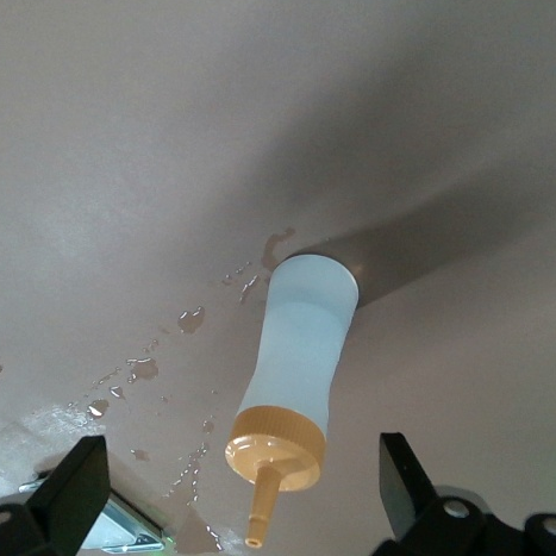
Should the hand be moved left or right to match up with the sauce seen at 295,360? right
